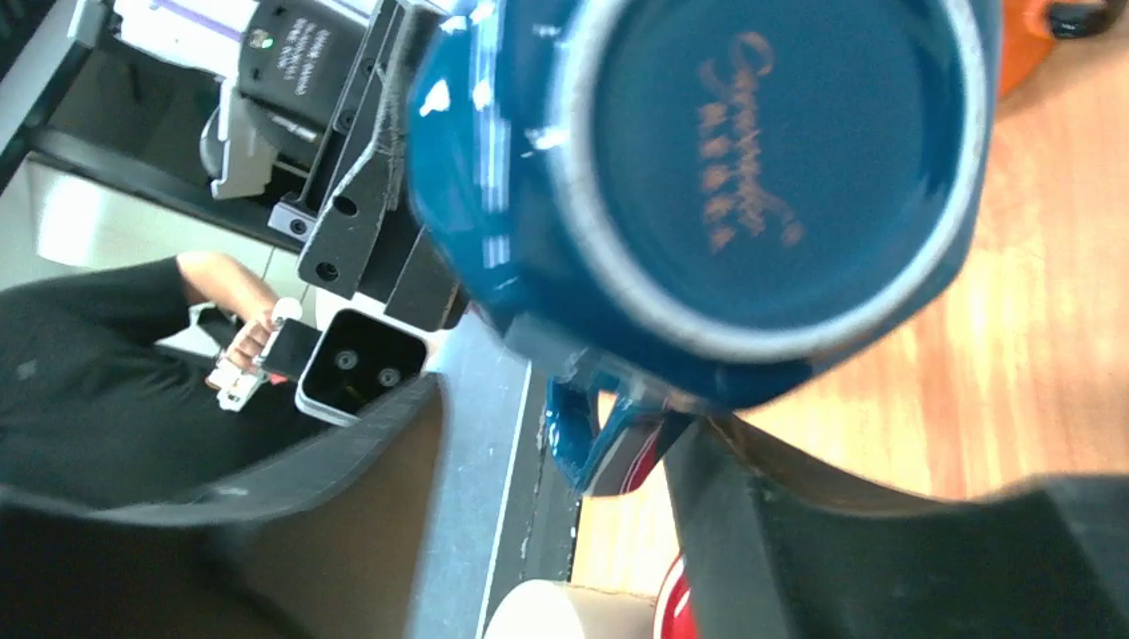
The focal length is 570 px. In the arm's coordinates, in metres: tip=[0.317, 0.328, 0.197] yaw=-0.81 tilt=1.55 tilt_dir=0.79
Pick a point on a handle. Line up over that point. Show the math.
Handle: pixel (609, 455)
Going straight down, the gripper lands at: (910, 520)
Gap right in the picture ≈ 0.028 m, ignoring height (the point only appears left of the landing spot because of the viewpoint)
Gap up in the picture ≈ -0.030 m, ignoring height (the point only appears above the landing spot because of the viewpoint)
Picture right, in the arm's axes = (cos(yaw), sin(yaw)) = (cos(-0.81), sin(-0.81)) = (0.689, -0.724)
Picture up, in the arm's axes = (-sin(yaw), cos(yaw)) = (0.724, 0.689)
Move = gap right × picture right + gap up × picture up = 0.028 × (0.689, -0.724) + (-0.030) × (0.724, 0.689) = (-0.002, -0.041) m
Goal = tip + move = (0.317, 0.328) + (-0.002, -0.041) = (0.315, 0.287) m
Length of the move = √((-0.002)² + (-0.041)²) = 0.041 m
Lined up to begin with (within 0.02 m)? 0.041 ≥ 0.02, so no
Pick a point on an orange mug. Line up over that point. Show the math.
Orange mug: pixel (1032, 40)
Going straight down, the gripper lands at: (910, 520)
Gap right in the picture ≈ 0.129 m
Gap up in the picture ≈ 0.164 m
Picture right, in the arm's axes = (cos(yaw), sin(yaw)) = (cos(-0.81), sin(-0.81)) = (0.689, -0.724)
Picture up, in the arm's axes = (-sin(yaw), cos(yaw)) = (0.724, 0.689)
Move = gap right × picture right + gap up × picture up = 0.129 × (0.689, -0.724) + 0.164 × (0.724, 0.689) = (0.208, 0.020) m
Goal = tip + move = (0.317, 0.328) + (0.208, 0.020) = (0.525, 0.348) m
Length of the move = √(0.208² + 0.020²) = 0.209 m
Lined up to begin with (within 0.02 m)? 0.209 ≥ 0.02, so no
